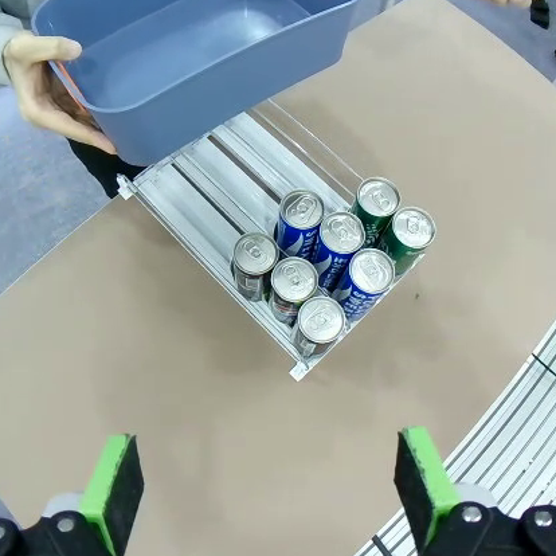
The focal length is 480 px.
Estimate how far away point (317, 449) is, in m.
0.597
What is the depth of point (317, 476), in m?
0.587
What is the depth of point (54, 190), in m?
1.677
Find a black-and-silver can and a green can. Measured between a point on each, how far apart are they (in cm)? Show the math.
Black-and-silver can: at (257, 253), depth: about 53.9 cm
Green can: at (411, 231), depth: about 53.3 cm
Difference in the image plane: about 17.8 cm
Depth difference = 53.9 - 53.3 = 0.6 cm
Straight-line distance = sqrt(difference in the image plane^2 + depth difference^2) = sqrt(17.8^2 + 0.6^2) = 17.8 cm
